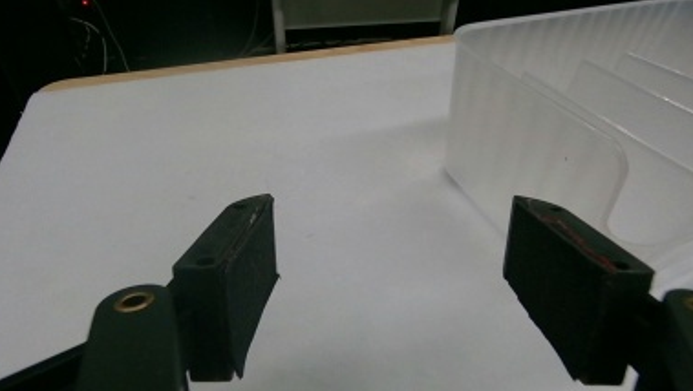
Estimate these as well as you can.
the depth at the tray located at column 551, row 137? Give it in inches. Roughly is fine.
7 inches

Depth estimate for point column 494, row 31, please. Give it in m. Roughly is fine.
0.23 meters

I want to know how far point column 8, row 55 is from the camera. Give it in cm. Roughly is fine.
105 centimeters

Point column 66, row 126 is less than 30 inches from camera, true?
yes

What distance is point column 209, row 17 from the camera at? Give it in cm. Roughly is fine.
143 centimeters

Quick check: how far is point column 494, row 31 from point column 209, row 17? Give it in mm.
1439 millimeters

